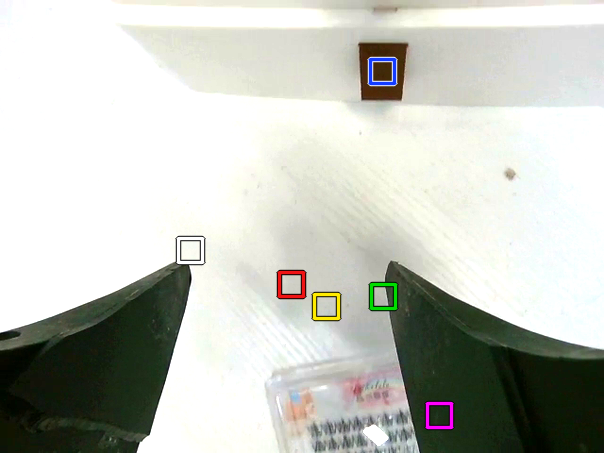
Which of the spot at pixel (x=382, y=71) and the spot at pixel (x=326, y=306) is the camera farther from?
spot at pixel (x=326, y=306)
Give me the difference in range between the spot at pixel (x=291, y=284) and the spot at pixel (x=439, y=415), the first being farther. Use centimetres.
12.3
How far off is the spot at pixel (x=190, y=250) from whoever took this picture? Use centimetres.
23.2
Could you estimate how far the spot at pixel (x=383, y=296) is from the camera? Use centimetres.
20.6
